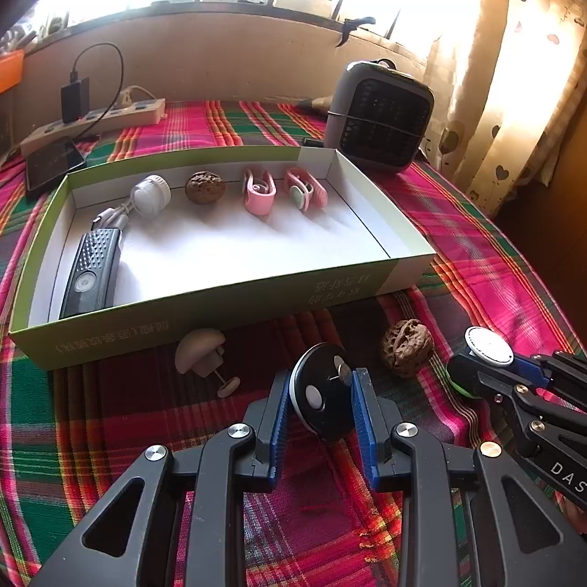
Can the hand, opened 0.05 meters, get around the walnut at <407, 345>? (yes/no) yes
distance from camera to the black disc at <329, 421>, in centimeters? roughly 10.9 centimeters
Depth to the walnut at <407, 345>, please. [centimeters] roughly 13.4 centimeters
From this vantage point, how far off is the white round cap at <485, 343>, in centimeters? roughly 13.8 centimeters
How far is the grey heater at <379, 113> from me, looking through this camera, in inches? roughly 9.7 inches
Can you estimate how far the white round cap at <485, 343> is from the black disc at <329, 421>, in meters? roughly 0.098 meters
